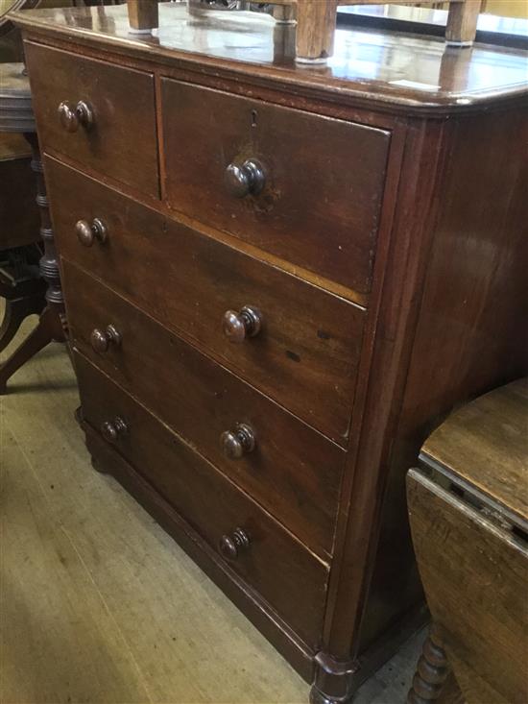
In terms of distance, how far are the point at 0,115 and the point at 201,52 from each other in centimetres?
66

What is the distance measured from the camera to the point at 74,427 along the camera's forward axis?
176cm

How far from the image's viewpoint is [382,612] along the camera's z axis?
1049 millimetres

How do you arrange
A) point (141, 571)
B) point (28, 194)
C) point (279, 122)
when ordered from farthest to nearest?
point (28, 194)
point (141, 571)
point (279, 122)

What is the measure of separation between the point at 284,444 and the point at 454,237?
39 centimetres

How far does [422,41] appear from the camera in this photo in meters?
0.95

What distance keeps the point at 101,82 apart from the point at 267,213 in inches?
15.3

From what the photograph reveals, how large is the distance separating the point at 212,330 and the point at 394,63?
1.44 ft

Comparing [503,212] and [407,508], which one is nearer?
[503,212]

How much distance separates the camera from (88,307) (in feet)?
4.24

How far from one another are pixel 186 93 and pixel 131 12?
0.66 feet

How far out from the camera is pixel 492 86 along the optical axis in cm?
63

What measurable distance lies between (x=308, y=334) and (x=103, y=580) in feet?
2.82

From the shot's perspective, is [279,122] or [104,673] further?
[104,673]

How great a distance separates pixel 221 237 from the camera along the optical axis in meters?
0.85

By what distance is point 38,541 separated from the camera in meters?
1.43

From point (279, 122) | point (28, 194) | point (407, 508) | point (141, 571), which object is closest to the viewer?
point (279, 122)

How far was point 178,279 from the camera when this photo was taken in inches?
38.5

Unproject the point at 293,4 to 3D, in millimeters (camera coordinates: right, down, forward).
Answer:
(49, -579, 1052)

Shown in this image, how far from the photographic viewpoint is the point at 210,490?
45.3 inches

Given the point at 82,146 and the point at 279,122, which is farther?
the point at 82,146

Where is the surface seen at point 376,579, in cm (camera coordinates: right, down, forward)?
(17, 34, 95)

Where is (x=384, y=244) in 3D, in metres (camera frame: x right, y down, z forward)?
(0.12, -0.11, 0.65)
